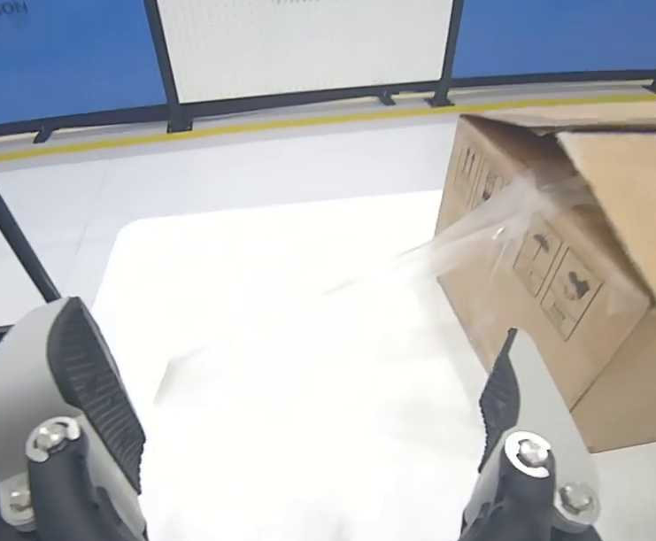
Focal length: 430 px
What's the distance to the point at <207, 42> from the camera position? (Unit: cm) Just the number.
215.6
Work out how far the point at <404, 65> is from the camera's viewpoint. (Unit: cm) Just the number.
243.9
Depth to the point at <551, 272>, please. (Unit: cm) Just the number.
27.3
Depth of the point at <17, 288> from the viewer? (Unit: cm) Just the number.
132.0
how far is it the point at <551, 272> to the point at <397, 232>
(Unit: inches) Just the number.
10.6
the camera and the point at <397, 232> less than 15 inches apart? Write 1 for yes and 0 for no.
0
